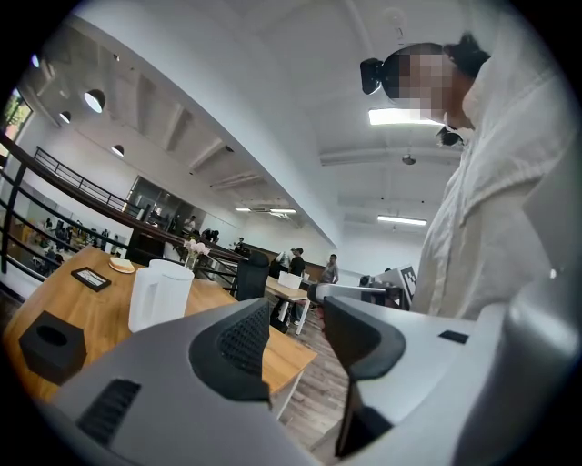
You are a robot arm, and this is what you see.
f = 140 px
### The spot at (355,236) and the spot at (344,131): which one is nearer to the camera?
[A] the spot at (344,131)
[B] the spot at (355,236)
[A]

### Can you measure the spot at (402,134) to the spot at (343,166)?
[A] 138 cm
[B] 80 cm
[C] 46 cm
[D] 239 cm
[A]

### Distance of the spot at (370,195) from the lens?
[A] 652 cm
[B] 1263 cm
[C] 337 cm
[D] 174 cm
[C]

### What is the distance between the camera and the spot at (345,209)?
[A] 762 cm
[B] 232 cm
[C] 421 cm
[C]

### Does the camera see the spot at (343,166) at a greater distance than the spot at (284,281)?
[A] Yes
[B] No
[A]

